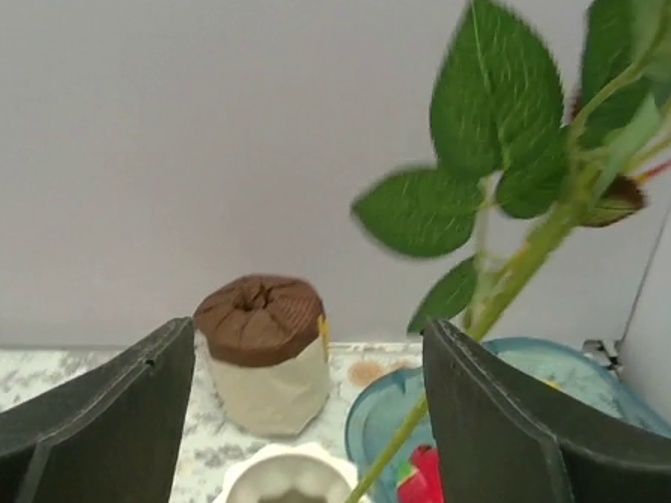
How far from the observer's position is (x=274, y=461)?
0.276 meters

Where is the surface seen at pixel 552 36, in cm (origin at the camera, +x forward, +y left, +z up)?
(50.1, -18.2, 18.0)

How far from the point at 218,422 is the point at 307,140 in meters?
0.290

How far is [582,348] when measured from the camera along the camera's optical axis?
0.679 meters

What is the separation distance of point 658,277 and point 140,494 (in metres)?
0.616

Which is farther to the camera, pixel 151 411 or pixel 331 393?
pixel 331 393

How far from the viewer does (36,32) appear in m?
0.494

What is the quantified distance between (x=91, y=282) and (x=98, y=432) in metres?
0.606

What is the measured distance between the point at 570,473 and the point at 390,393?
1.553 feet

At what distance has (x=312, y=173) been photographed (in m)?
0.572

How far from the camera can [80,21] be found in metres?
0.491

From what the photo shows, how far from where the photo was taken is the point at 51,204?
58.6 centimetres

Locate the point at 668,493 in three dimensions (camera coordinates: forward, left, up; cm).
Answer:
(4.7, -2.6, -1.9)

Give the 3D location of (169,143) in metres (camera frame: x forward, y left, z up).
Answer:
(0.552, 0.157, 0.101)

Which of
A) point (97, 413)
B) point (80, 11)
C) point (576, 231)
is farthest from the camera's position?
point (576, 231)

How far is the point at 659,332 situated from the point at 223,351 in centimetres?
43.0

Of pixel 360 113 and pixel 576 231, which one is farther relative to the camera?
pixel 576 231

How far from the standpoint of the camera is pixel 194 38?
1.640 feet

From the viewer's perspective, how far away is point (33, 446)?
6.9 cm

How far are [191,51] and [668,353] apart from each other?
0.528 meters

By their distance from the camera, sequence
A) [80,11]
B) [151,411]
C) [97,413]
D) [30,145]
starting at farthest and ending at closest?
[30,145], [80,11], [151,411], [97,413]

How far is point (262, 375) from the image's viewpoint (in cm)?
52.1

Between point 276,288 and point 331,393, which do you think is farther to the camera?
point 331,393
